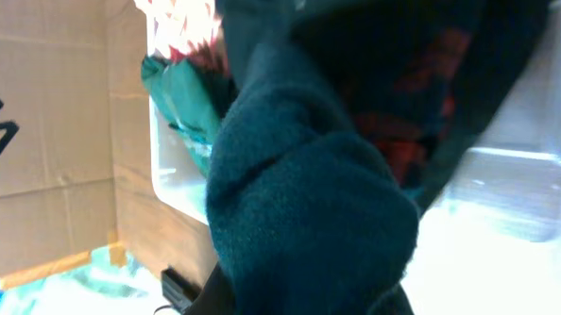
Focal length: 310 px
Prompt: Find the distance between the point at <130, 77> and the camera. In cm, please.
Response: 73.2 centimeters

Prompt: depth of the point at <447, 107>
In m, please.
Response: 0.189 meters

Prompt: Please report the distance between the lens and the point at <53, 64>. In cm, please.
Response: 77.5 centimeters

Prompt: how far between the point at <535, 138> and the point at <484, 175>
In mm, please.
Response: 43 millimeters

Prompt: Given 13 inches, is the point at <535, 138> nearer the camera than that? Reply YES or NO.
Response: YES

